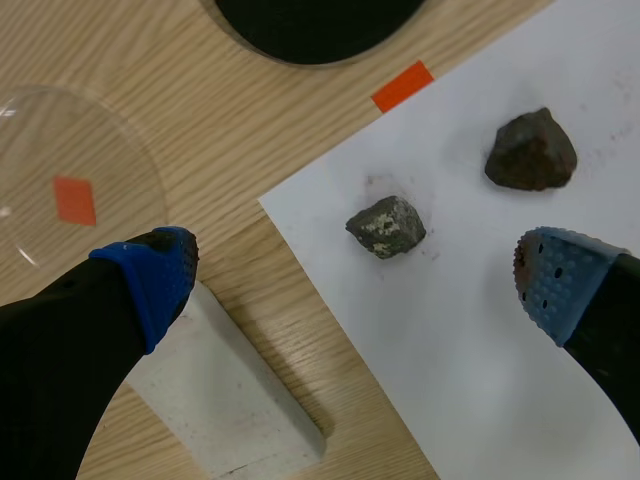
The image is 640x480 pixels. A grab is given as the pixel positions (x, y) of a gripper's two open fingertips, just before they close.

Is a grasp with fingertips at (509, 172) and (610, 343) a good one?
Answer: No

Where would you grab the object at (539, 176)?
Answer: [[499, 220], [560, 75]]

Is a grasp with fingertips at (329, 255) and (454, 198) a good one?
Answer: Yes

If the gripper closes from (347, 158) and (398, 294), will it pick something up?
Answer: Yes

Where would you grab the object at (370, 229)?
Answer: [[322, 217], [453, 235]]

